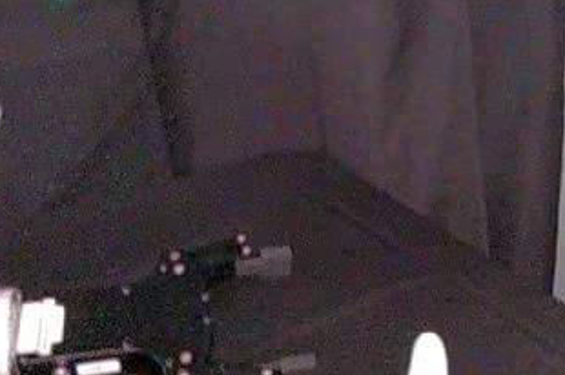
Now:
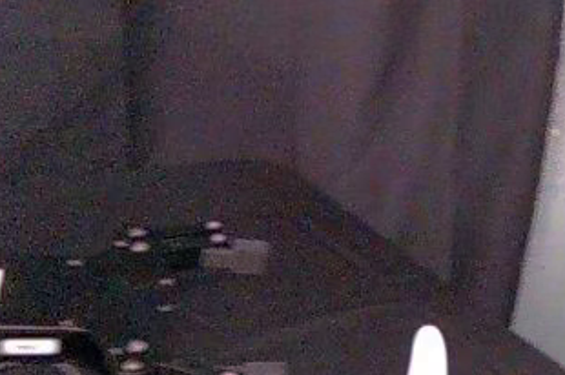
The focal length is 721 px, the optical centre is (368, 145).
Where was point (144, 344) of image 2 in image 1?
[191, 356]
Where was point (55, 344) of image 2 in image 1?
[118, 364]
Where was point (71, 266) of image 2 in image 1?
[123, 294]
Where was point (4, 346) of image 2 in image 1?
[77, 370]
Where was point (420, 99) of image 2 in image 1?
[436, 70]
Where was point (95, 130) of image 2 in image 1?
[137, 145]
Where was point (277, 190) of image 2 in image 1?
[312, 177]
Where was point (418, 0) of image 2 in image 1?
out of view
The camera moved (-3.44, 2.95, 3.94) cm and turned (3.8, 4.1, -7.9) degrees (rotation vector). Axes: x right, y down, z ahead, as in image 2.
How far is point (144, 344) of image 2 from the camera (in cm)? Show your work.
Same point in image 1: (191, 356)
Lens distortion: small
Corrected for the turn = (191, 356) rotated by (-3.8, -4.1, 7.9) degrees = (99, 383)
Shift in x = 99 - 144 = -45 px
Pixels from centre = 99 - 368 = -269 px
Depth = (focal length * move right - pixels from centre * move ahead) / shift = (721 * (-3.44) - (-269) * 3.94) / (-45) = (-2480.24 - (-1059.86)) / (-45) = -1420.38 / (-45) = 31.6 cm
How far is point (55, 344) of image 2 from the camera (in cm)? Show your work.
Same point in image 1: (118, 364)
Lens distortion: small
Corrected for the turn = (118, 364) rotated by (-3.8, -4.1, 7.9) degrees = (20, 382)
Shift in y = 382 - 344 = 38 px
Pixels from centre = 382 - 145 = 237 px
Depth = (focal length * move down - pixels from centre * move ahead) / shift = (721 * 2.95 - 237 * 3.94) / 38 = (2126.95 - 933.78) / 38 = 1193.17 / 38 = 31.4 cm
